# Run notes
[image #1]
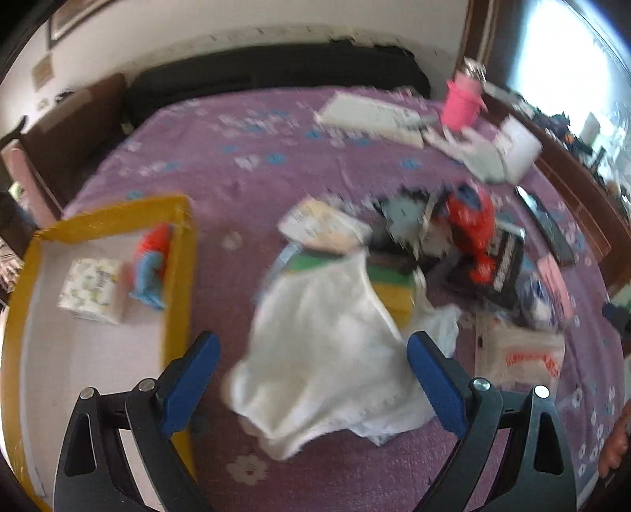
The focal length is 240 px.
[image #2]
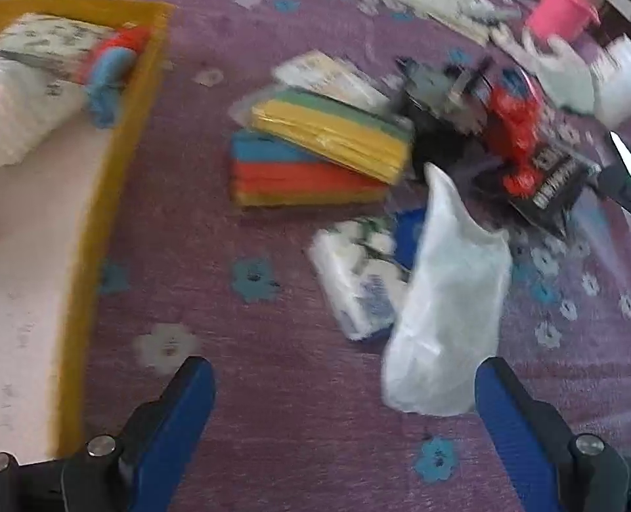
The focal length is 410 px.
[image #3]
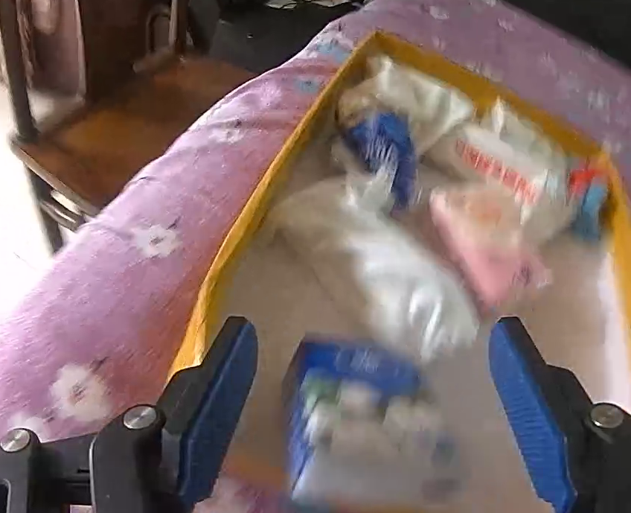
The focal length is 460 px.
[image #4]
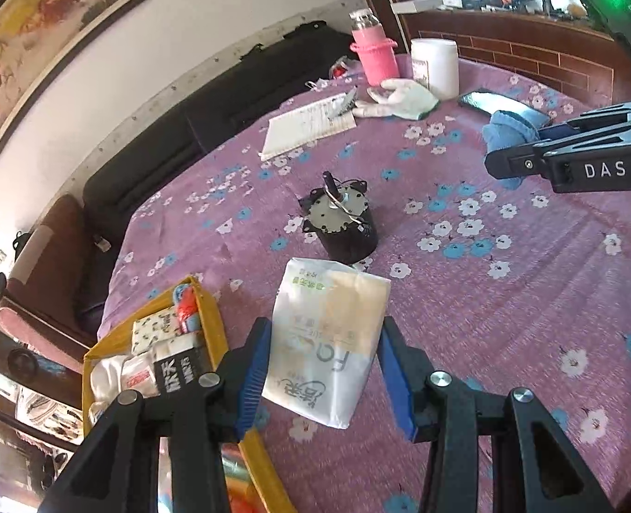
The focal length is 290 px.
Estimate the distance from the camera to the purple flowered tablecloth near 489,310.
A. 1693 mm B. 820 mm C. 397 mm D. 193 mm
D. 193 mm
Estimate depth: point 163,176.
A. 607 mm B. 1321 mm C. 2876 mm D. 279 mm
B. 1321 mm
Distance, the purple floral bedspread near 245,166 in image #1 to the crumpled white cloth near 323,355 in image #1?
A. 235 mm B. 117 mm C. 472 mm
A. 235 mm
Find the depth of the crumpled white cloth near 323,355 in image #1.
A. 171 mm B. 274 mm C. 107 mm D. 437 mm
C. 107 mm
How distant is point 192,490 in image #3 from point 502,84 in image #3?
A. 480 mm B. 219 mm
A. 480 mm
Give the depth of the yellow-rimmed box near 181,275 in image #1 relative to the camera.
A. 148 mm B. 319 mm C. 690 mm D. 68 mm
A. 148 mm
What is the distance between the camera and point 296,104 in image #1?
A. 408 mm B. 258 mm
A. 408 mm
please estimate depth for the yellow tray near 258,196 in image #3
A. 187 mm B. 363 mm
A. 187 mm
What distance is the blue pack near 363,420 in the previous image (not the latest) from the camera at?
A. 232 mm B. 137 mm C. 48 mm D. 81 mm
B. 137 mm
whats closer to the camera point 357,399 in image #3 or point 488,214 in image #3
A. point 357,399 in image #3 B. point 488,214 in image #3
A. point 357,399 in image #3
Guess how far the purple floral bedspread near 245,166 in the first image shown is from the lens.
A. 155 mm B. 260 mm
B. 260 mm
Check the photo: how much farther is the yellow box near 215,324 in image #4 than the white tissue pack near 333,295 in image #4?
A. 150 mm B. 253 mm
A. 150 mm
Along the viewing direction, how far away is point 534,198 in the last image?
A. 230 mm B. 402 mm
A. 230 mm
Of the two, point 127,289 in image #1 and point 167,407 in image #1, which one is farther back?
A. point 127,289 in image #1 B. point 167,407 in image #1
A. point 127,289 in image #1
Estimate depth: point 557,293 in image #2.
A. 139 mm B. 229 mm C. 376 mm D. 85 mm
B. 229 mm
